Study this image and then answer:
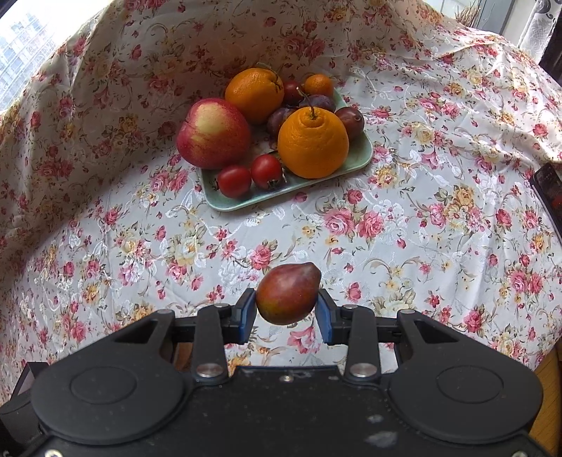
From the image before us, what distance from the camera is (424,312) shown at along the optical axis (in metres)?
0.206

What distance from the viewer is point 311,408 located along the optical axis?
0.047 meters

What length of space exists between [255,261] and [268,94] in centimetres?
17.2

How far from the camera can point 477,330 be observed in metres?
0.194

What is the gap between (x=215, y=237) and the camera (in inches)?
10.13

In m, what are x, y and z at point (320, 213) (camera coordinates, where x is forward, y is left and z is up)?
(0.253, -0.030, 0.017)

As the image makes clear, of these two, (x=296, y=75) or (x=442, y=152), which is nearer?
(x=442, y=152)

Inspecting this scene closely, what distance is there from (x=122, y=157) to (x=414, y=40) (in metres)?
0.470

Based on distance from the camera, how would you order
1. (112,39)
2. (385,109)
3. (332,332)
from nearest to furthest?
(332,332), (112,39), (385,109)

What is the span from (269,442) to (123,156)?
36.6 centimetres

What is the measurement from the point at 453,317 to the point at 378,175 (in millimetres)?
163

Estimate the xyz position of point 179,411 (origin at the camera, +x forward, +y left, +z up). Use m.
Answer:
(0.043, 0.023, -0.039)

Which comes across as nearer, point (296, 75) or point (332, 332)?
point (332, 332)

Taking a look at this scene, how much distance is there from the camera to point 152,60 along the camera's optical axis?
0.699ft

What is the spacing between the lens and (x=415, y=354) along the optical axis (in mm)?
61

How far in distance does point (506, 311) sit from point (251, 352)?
0.263m

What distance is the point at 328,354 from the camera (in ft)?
0.684

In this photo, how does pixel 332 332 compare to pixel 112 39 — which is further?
pixel 112 39

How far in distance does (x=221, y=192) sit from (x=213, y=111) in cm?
8.0

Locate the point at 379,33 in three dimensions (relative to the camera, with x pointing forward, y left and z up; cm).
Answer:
(29.3, -13.5, 29.4)

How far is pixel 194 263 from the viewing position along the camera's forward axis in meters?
0.249

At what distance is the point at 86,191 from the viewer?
0.301 metres

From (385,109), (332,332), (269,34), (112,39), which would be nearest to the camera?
(332,332)
